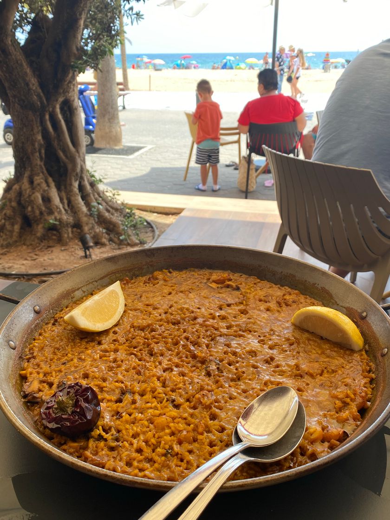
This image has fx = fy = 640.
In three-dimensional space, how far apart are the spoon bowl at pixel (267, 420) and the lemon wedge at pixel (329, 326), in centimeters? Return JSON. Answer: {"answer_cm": 14.6}
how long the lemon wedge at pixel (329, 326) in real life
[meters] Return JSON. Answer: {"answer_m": 0.070}
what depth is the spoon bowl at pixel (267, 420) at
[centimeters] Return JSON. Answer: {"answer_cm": 50.4}
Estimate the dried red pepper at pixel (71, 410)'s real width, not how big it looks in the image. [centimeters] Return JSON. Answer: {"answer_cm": 4.8}
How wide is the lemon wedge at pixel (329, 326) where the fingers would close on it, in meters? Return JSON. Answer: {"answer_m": 0.028}
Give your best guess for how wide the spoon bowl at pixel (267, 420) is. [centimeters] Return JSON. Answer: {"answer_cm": 3.5}
